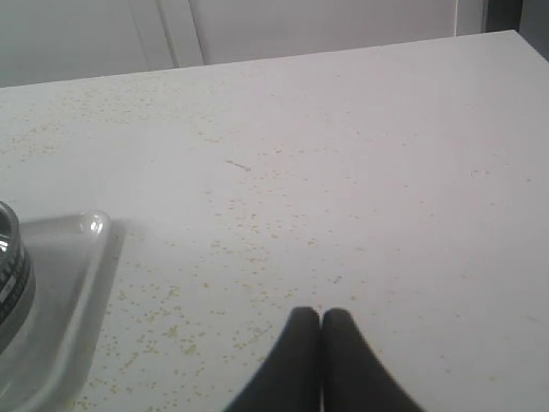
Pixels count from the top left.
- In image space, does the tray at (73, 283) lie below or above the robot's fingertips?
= above
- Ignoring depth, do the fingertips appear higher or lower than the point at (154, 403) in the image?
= higher
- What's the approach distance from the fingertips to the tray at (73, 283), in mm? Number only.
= 246
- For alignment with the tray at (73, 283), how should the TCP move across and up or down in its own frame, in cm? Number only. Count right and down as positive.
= -17.6, 10.8
